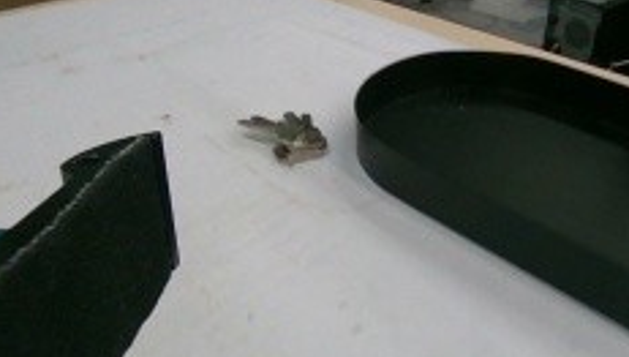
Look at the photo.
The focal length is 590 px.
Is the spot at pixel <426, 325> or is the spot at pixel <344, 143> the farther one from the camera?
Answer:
The spot at pixel <344, 143>.
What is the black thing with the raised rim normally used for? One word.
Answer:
Holding
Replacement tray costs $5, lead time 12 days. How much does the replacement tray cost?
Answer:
The replacement tray costs $5.
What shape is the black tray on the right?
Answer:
Elongated with rounded ends
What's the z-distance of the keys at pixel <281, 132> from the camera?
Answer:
14.2 in.
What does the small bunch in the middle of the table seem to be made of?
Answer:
It looks like metal.
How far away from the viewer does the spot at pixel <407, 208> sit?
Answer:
12.0 in.
